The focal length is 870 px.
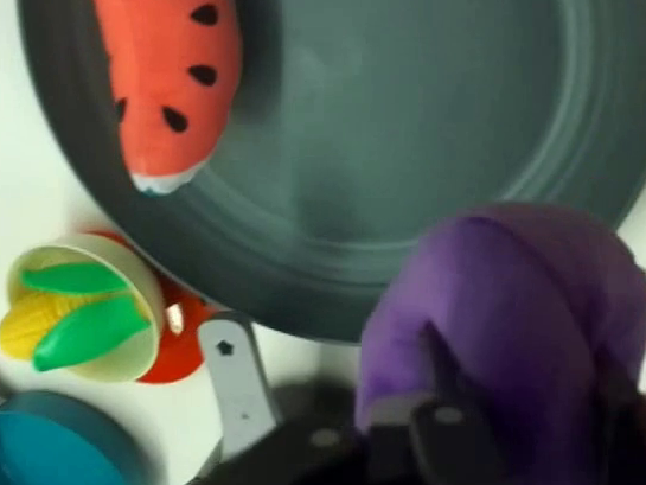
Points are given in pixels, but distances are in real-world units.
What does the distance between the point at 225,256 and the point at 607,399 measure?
11.43 inches

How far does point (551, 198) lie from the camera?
0.349 metres

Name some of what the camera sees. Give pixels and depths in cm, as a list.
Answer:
- grey plate (401, 52): 35.0 cm
- melon (166, 17): 31.4 cm

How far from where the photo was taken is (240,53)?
0.342m

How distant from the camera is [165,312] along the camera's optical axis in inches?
16.59

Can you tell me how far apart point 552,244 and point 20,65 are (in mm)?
332

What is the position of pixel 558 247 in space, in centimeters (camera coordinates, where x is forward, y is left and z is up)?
(14.9, -4.1, -0.1)

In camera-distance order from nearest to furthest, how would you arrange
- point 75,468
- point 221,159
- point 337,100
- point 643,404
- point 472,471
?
1. point 472,471
2. point 643,404
3. point 337,100
4. point 221,159
5. point 75,468

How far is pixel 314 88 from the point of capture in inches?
14.55

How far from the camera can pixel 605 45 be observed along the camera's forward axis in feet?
1.022

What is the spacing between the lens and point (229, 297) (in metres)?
0.407

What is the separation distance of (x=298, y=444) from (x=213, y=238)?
0.298 metres

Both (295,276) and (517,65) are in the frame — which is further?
(295,276)

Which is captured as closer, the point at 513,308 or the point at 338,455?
the point at 338,455

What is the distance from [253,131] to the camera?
0.388 meters

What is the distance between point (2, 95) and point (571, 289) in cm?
35.2

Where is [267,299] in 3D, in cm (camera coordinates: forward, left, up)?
(40.8, 2.6, -2.7)

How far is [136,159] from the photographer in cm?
33.6
